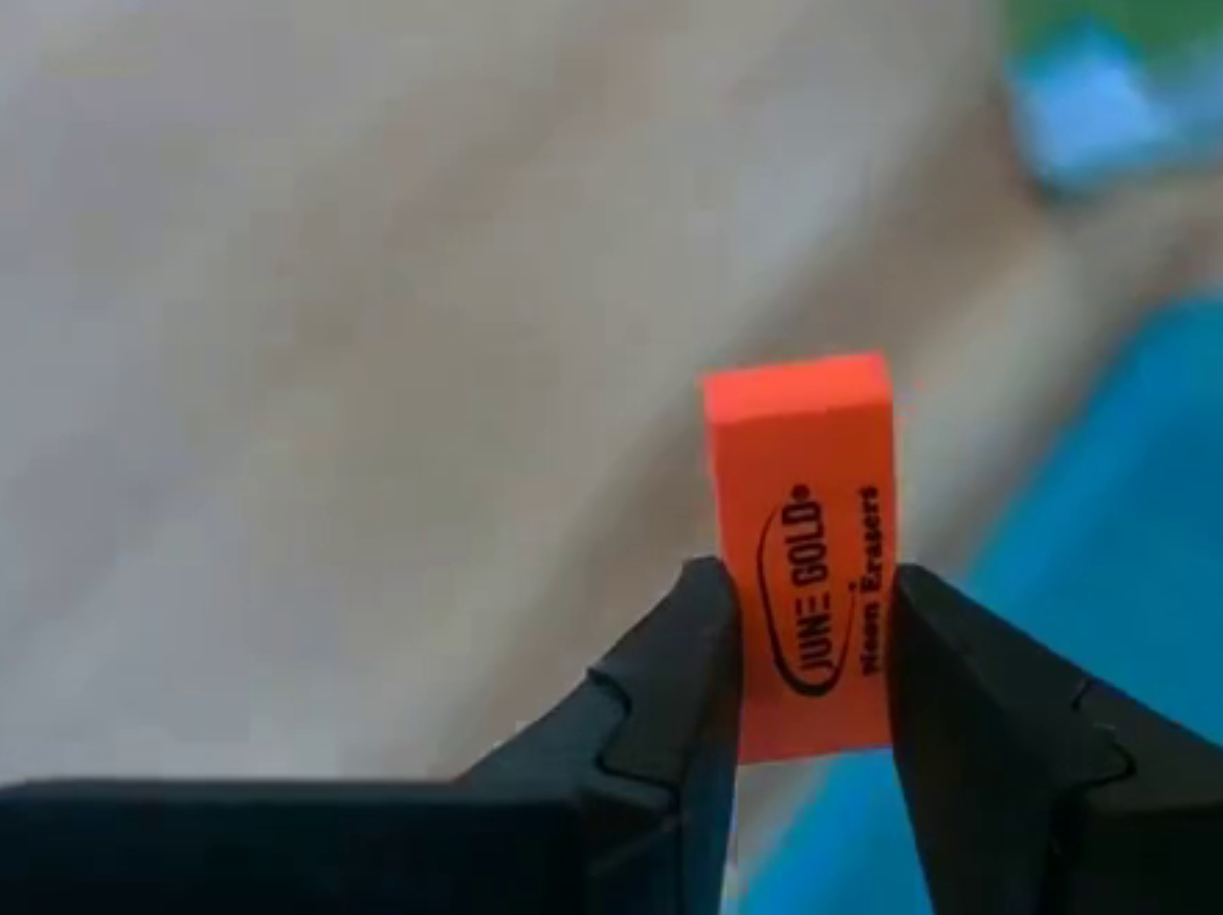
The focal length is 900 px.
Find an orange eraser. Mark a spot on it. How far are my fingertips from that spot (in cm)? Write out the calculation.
Where the fingertips would meet: at (827, 609), depth ≈ 11.0 cm
Orange eraser: at (797, 414), depth ≈ 9.1 cm
Ahead = object depth − fingertip depth = 9.1 − 11.0 = -1.9 cm
Right of the fingertips ≈ -0.5 cm
Down from the fingertips ≈ -2.3 cm
Distance = √(ahead² + right² + down²) = √((-1.9)² + (-0.5)² + (-2.3)²) = 3.0 cm
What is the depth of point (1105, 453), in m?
0.248
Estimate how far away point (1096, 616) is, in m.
0.253
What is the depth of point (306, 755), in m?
0.197
